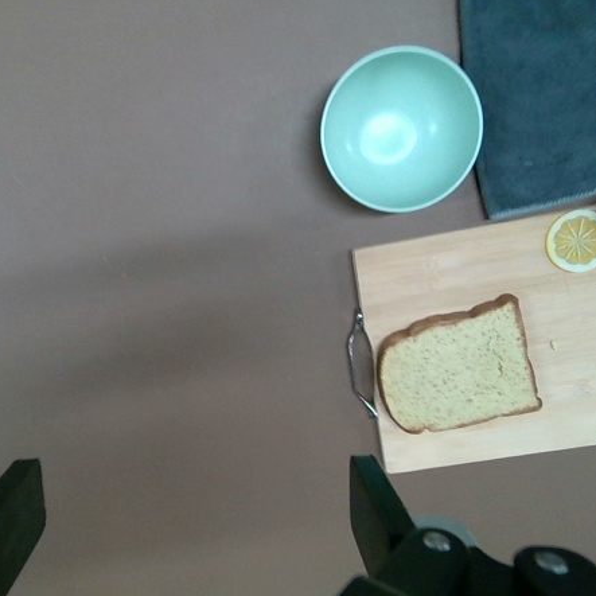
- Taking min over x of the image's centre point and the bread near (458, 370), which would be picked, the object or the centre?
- the centre
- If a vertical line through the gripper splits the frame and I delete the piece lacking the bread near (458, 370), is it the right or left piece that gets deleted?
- left
